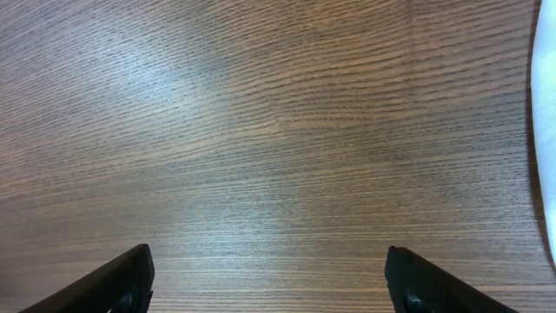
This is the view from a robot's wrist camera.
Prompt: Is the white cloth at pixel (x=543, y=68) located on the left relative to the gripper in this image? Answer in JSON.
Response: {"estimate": false}

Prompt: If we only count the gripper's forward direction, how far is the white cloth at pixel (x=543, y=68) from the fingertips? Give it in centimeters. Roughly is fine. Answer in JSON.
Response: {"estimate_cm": 6}

